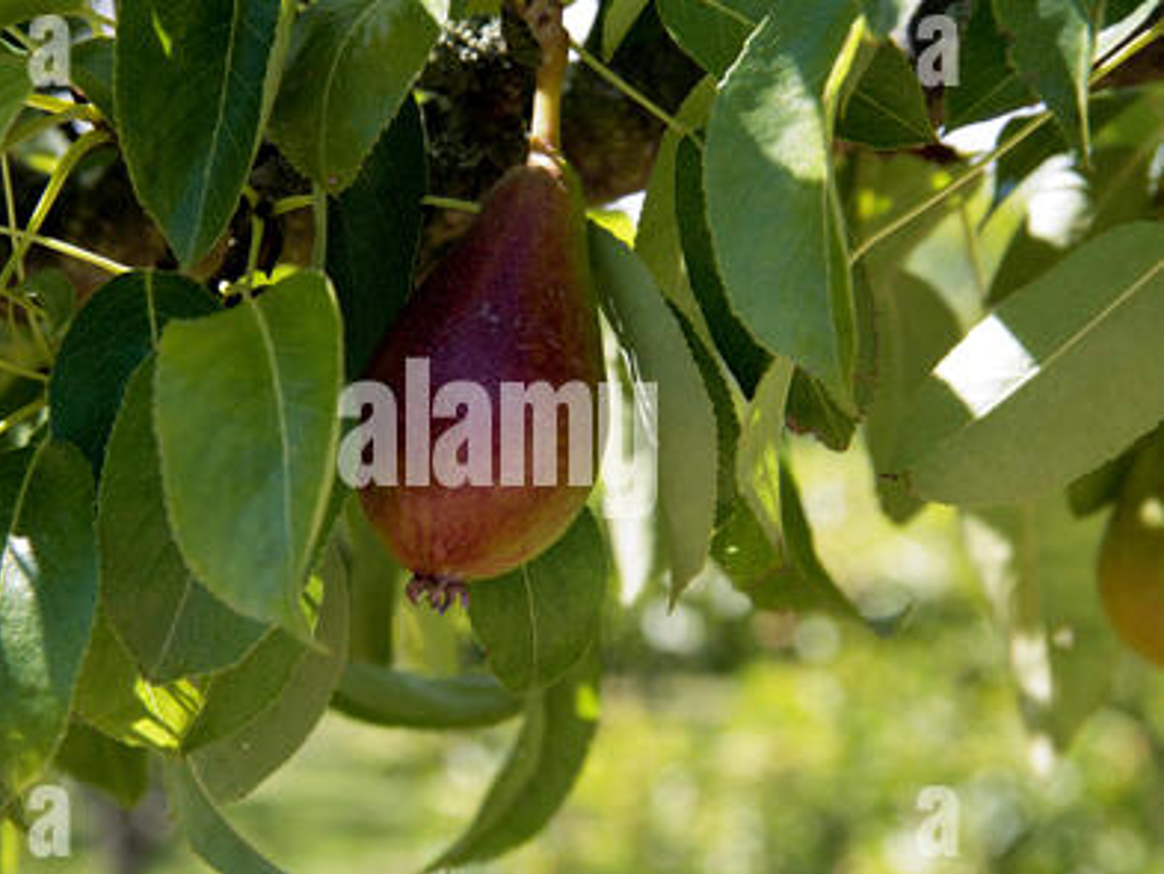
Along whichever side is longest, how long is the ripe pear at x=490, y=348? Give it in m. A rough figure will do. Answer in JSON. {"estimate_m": 0.10}
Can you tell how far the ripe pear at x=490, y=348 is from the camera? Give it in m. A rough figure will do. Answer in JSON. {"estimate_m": 0.59}
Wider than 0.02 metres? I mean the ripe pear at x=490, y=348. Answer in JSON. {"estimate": true}
